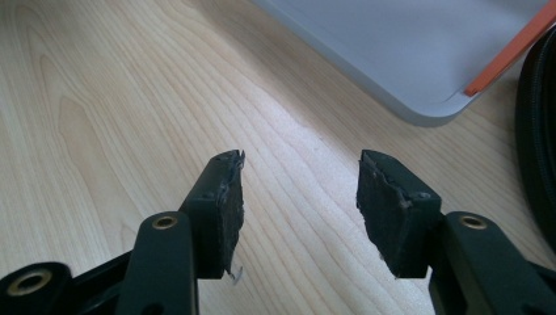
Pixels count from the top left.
I need to know: is the spot at (500, 234) nearer the camera than the spot at (466, 148) is?
Yep.
What's the range from the camera to the spot at (303, 133)? Report lengths in centimeters.
Estimated at 18.4 cm.
I'd like the distance from the camera to the spot at (55, 201). Report lengths in centimeters.
The spot at (55, 201) sits about 18.9 cm away.
In this picture, how far from the camera is the spot at (463, 154)? Report lengths in centimeters.
The spot at (463, 154) sits about 16.5 cm away.
I'd like the distance from the camera to the spot at (495, 114). Report lengths in centimeters.
It's roughly 17.2 cm from the lens.
